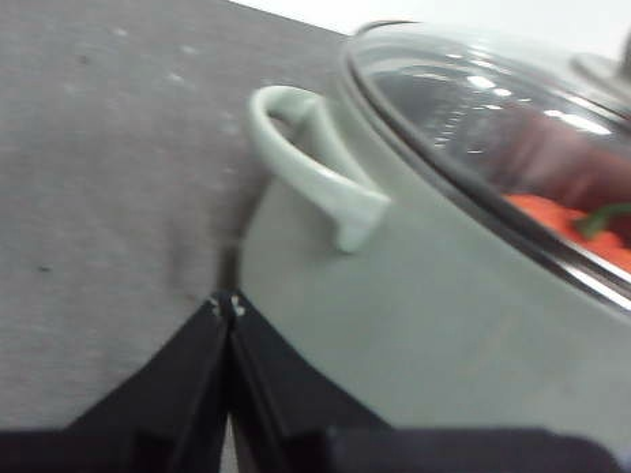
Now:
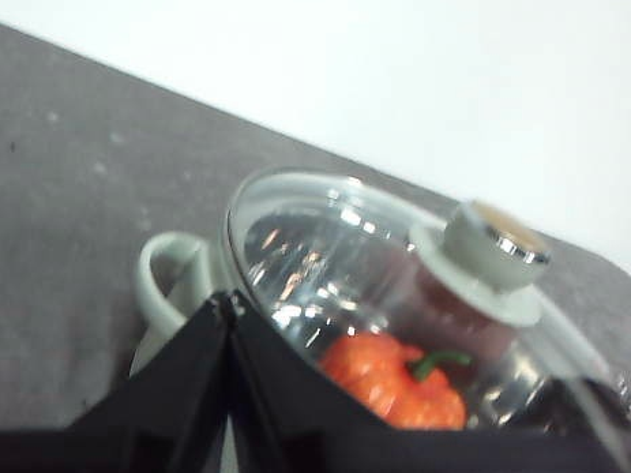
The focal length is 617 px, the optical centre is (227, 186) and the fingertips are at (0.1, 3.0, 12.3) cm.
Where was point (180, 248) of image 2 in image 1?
[293, 102]
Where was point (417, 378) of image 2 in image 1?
[588, 237]
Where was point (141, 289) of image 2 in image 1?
[260, 136]
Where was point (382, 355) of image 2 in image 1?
[542, 213]
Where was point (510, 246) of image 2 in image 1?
out of view
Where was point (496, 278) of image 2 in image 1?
out of view
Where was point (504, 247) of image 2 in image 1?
out of view
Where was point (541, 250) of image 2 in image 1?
out of view
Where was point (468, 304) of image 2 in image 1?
out of view
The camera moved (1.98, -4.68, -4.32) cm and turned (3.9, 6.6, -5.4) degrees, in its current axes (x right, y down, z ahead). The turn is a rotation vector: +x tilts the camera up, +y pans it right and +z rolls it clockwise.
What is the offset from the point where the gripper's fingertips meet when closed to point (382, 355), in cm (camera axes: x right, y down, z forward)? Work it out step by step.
Match in image 1: (542, 213)
Lens distortion: small
Without the rotation = (542, 213) rotated by (-3.9, -6.6, 5.4) degrees = (453, 278)
Disparity in y = 278 - 355 = -77 px
Pixels from centre = 278 - 186 = 92 px
Depth = (focal length · move down - pixels from centre · move ahead) / disparity = (617 · (-4.68) - 92 · (-4.32)) / (-77) = (-2887.56 - (-397.44)) / (-77) = -2490.12 / (-77) = 32.3 cm
Right of the camera = (x - centre x) · depth / focal length = (382 - 227) · 32.3 / 617 = 8.1 cm
Down from the camera = (y - centre y) · depth / focal length = (355 - 186) · 32.3 / 617 = 8.8 cm
From the fingertips = (right, down, depth) - fingertips = (8.1, 8.8, 32.3) - (0.1, 3.0, 12.3) = (8.0, 5.8, 20.0) cm
Would closing now pinch that exact spot? no
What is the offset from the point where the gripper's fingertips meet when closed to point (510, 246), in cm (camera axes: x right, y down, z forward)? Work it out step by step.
Match in image 1: out of view, so can't triangulate
Depth ≈ 27.3 cm
Right of the camera = (x - centre x) · depth / focal length = (510 - 227) · 27.3 / 617 = 12.5 cm
Down from the camera = (y - centre y) · depth / focal length = (246 - 186) · 27.3 / 617 = 2.7 cm
From the fingertips = (right, down, depth) - fingertips = (12.5, 2.7, 27.3) - (0.1, 3.0, 12.3) = (12.4, -0.3, 15.0) cm
Would closing now pinch that exact spot? no
